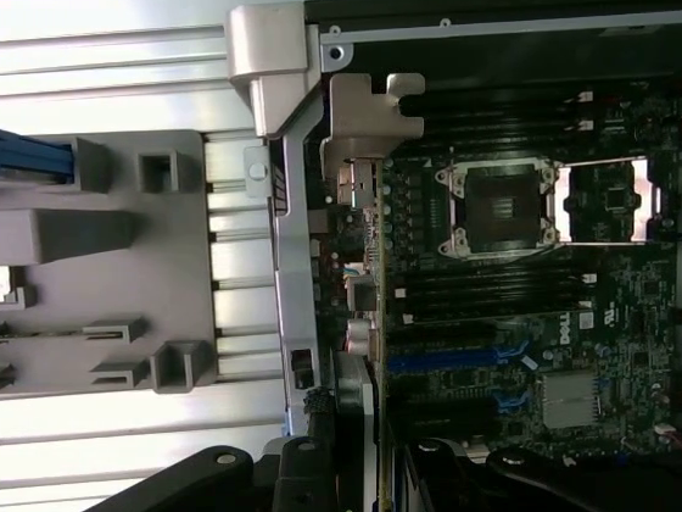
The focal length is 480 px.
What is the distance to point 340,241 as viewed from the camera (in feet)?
1.22

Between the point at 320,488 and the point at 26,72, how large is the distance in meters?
0.42

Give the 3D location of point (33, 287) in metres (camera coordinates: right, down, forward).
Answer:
(-0.248, 0.025, 0.379)

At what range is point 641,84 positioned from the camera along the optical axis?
1.220ft

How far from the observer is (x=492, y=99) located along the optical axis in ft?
1.21

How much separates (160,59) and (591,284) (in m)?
0.38

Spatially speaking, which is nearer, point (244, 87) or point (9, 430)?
point (244, 87)

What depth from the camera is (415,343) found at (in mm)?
383

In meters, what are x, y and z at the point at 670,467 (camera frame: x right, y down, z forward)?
(0.268, 0.172, 0.387)

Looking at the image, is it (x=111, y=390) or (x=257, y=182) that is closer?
(x=257, y=182)

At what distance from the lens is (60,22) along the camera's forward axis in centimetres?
36.7

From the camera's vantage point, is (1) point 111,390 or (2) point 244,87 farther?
(1) point 111,390

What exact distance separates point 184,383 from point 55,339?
0.11m

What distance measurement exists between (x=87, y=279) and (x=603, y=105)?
42.6 centimetres

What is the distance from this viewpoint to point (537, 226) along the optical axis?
37.7 cm

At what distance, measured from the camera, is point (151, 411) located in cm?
39.7

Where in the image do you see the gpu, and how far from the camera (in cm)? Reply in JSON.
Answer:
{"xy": [357, 438], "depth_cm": 13.3}

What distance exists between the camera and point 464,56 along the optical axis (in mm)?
269
